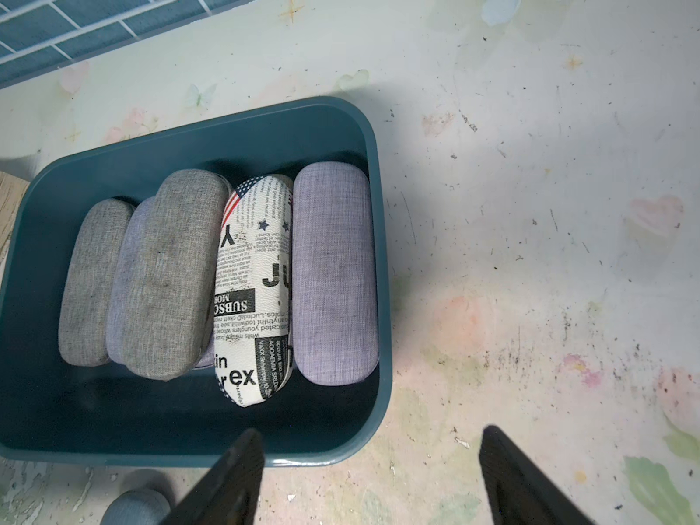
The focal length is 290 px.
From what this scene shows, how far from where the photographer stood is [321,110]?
241mm

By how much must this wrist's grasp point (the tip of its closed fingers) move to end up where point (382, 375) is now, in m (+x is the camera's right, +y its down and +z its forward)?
(0.016, 0.013, 0.087)

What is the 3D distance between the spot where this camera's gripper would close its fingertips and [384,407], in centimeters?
9.0

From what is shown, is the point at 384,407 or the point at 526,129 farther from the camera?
the point at 526,129

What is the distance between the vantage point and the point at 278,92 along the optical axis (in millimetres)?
349

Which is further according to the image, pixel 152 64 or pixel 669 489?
pixel 152 64

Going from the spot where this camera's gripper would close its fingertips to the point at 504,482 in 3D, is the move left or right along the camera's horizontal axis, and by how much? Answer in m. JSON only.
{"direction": "right", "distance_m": 0.036}

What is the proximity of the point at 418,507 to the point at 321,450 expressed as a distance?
105 mm

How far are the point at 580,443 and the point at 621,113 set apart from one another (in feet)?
0.835

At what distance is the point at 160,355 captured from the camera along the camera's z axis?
229 mm

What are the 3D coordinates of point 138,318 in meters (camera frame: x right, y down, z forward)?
(-0.163, 0.041, 0.235)

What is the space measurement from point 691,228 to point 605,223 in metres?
0.057

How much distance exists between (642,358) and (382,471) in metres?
0.212

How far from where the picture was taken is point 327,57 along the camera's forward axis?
0.342 metres

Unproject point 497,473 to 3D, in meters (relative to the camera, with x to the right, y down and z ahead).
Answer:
(0.041, 0.055, 0.079)

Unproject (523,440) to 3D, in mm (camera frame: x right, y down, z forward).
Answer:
(131, 125, 214)

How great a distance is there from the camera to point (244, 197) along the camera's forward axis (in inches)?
9.41

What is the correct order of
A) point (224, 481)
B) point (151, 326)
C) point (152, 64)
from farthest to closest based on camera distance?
point (152, 64) → point (151, 326) → point (224, 481)

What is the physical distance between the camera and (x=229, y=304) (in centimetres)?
22.5

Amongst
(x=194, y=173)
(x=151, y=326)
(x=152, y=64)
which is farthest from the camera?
(x=152, y=64)

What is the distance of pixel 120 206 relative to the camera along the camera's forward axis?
0.329 meters

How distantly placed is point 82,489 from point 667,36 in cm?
67.9

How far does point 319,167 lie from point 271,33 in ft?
0.819

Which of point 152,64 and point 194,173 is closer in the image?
point 194,173

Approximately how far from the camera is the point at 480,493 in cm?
21.4

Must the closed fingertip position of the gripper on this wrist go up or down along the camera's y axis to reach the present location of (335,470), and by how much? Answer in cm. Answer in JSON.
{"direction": "down", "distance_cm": 11.0}

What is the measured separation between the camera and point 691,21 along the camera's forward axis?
0.815 ft
